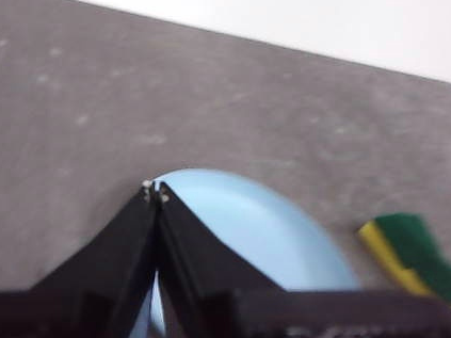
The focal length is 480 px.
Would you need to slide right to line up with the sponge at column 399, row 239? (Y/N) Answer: Y
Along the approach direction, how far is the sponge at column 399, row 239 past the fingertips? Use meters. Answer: I'd say 0.285 m.
